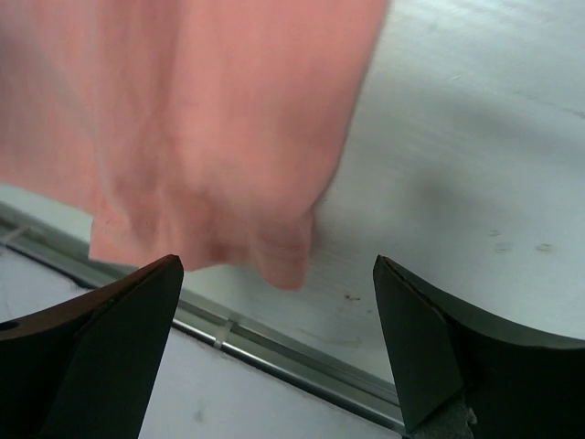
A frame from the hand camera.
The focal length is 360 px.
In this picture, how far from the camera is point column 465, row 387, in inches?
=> 2.9 in
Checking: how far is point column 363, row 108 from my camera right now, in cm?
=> 13.8 cm
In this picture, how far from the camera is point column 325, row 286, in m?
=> 0.180 m
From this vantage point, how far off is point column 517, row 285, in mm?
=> 152 mm
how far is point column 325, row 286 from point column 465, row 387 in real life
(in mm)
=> 109 mm
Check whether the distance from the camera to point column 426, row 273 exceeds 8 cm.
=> Yes
